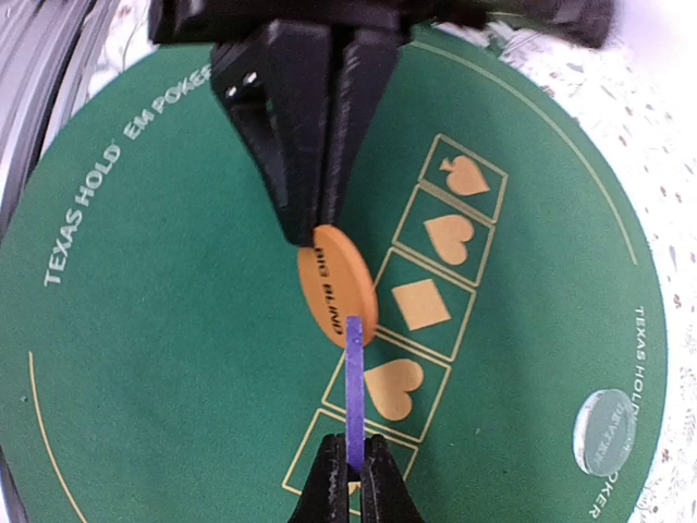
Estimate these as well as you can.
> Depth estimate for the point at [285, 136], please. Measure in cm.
Approximately 11.0 cm.
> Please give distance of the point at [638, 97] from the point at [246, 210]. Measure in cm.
Estimated: 50.2 cm.
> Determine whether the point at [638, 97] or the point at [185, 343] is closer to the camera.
The point at [185, 343] is nearer.
